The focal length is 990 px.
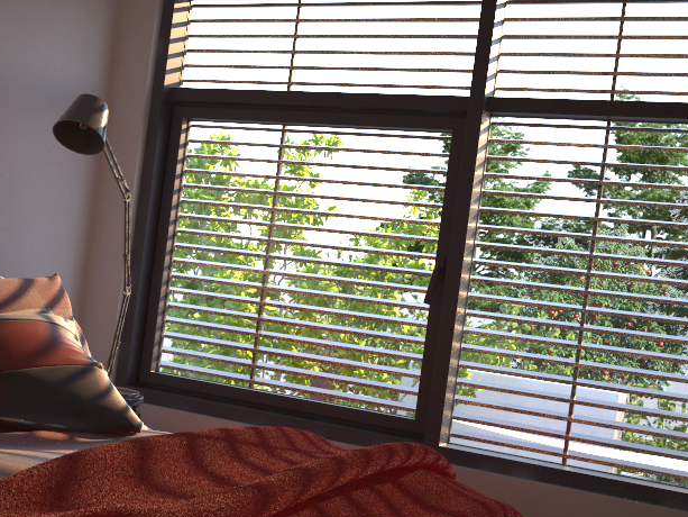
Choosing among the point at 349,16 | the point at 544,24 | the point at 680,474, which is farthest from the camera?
the point at 349,16

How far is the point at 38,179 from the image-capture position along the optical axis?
4.13m

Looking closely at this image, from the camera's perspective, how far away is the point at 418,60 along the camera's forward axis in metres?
4.21

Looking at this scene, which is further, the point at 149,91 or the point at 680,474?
the point at 149,91

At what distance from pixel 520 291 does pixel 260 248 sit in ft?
3.77

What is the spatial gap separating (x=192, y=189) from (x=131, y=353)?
0.80 m

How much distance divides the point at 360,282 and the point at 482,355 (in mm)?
593

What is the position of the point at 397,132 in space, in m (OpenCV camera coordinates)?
(0.22, -0.53, 4.22)

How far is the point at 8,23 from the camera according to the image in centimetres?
387

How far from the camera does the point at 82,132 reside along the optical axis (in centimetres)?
362

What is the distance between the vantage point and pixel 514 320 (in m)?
3.98

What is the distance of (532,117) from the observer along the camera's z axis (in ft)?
13.2

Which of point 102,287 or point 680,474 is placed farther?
point 102,287

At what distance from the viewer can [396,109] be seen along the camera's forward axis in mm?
4188

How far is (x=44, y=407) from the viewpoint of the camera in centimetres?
264

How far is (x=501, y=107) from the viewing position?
401 centimetres

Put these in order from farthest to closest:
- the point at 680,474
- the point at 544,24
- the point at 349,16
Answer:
the point at 349,16 > the point at 544,24 > the point at 680,474

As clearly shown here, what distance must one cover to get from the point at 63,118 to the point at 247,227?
3.89ft

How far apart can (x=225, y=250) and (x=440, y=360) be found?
3.74 feet

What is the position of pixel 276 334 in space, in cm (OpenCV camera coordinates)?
(-30, 33, 434)

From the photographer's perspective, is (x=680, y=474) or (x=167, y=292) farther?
(x=167, y=292)

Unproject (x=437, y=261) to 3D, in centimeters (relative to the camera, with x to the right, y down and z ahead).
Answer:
(37, 1, 406)

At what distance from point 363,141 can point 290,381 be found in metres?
1.08
